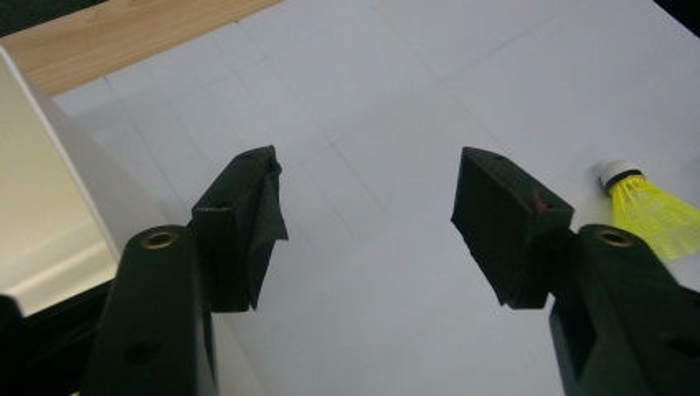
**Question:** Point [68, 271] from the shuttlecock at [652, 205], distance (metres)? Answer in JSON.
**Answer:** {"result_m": 0.410}

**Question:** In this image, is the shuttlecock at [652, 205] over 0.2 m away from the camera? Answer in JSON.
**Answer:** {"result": true}

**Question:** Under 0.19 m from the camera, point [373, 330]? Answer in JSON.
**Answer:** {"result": false}

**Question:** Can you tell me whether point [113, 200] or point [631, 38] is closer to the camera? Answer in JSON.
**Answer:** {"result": "point [113, 200]"}

